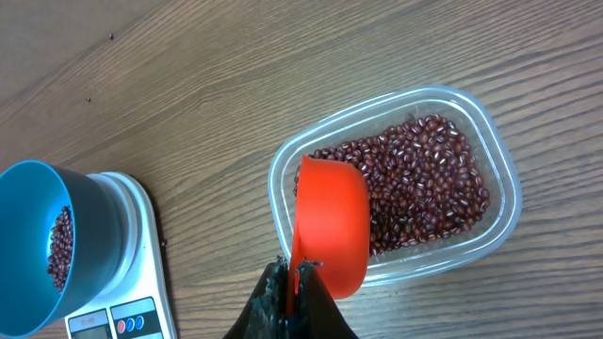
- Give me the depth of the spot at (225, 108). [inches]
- Approx. 13.8 in.
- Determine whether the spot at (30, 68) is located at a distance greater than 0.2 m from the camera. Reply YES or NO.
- YES.
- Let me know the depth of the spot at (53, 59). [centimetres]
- Approx. 47.4 cm.
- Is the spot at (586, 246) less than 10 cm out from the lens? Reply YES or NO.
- NO.
